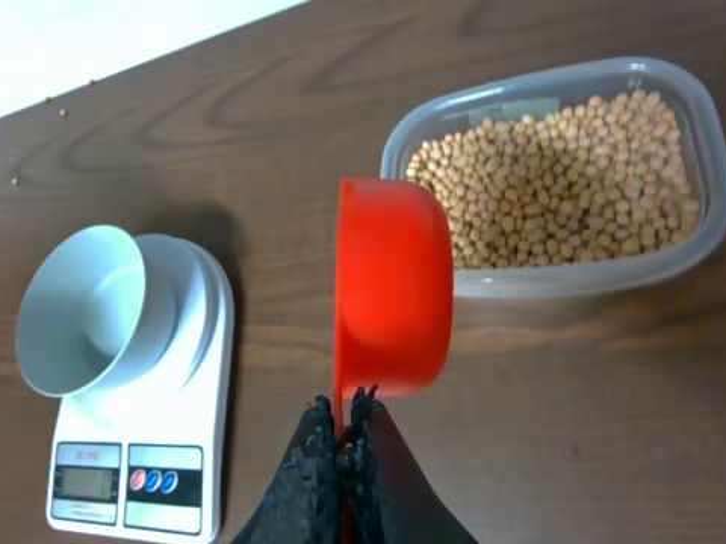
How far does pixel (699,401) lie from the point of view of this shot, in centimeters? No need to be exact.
Close to 26 cm.
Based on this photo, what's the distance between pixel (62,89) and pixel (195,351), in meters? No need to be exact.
Best guess: 0.44 m.
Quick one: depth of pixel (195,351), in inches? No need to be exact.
Roughly 13 in.
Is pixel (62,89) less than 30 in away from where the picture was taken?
Yes.
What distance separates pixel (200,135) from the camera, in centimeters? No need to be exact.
About 46 cm from the camera.
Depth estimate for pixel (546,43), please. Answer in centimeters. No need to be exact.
About 36 cm.
